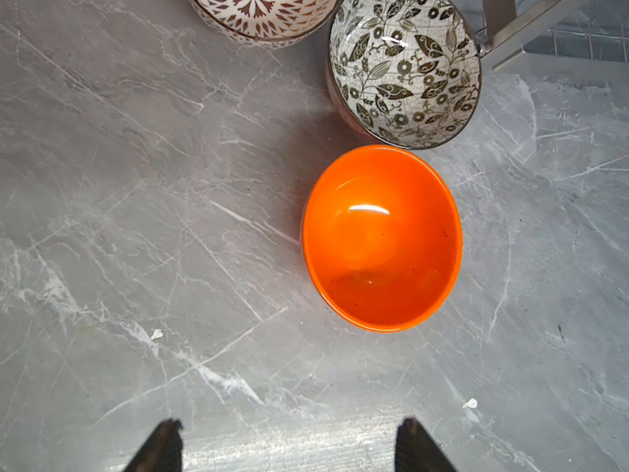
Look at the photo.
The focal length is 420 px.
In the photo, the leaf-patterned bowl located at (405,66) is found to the right of the gripper.
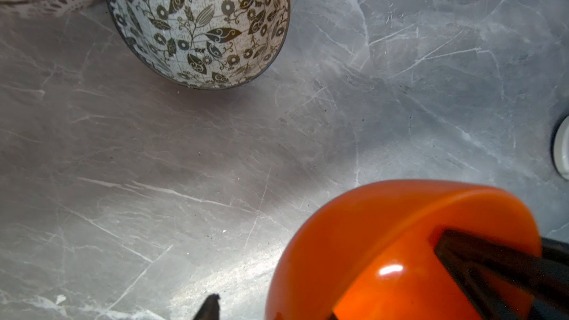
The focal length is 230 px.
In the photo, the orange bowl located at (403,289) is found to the right of the gripper.
